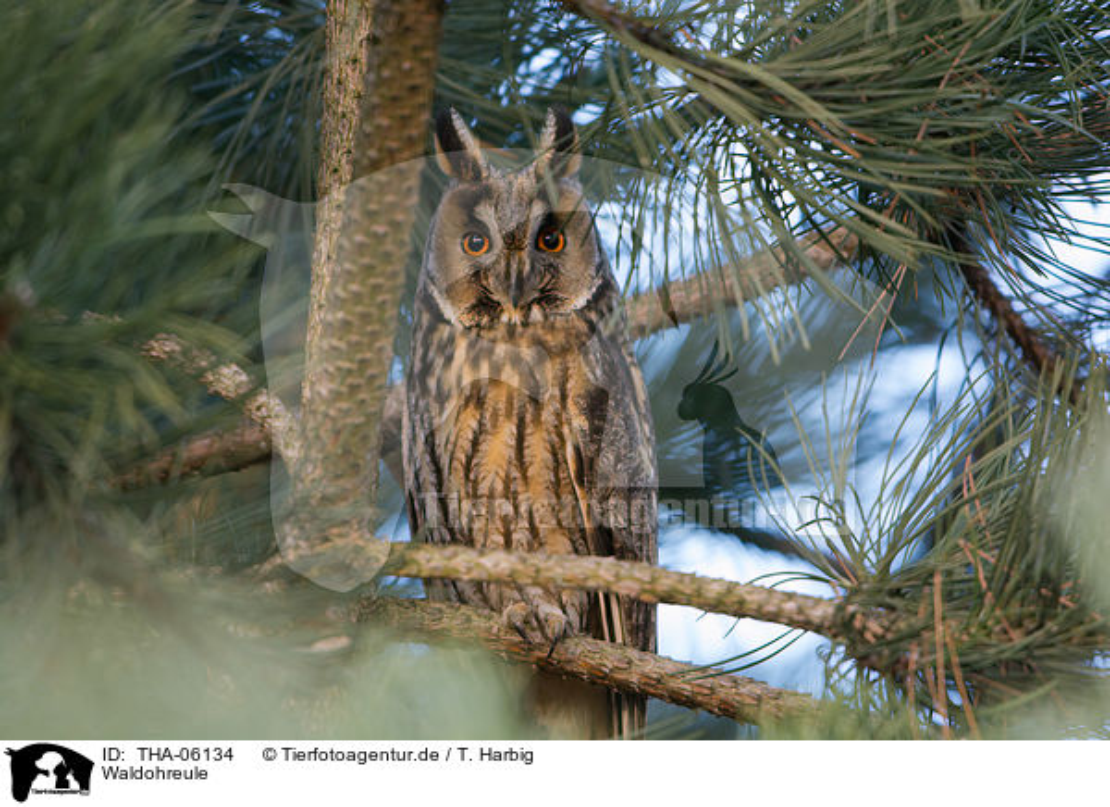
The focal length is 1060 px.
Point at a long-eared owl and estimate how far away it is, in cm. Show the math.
Pixel: (531, 404)
Edges: (454, 115), (581, 732)
Apparent size = √((581 − 454)² + (732 − 115)²) = 630 px
True size ≈ 32.0 cm
Depth = focal length × true size ÷ apparent size = 1060 × 32.0 ÷ 630 = 53.8 cm
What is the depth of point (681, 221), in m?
0.35
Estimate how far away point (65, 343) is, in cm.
25.4
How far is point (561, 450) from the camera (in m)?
0.54
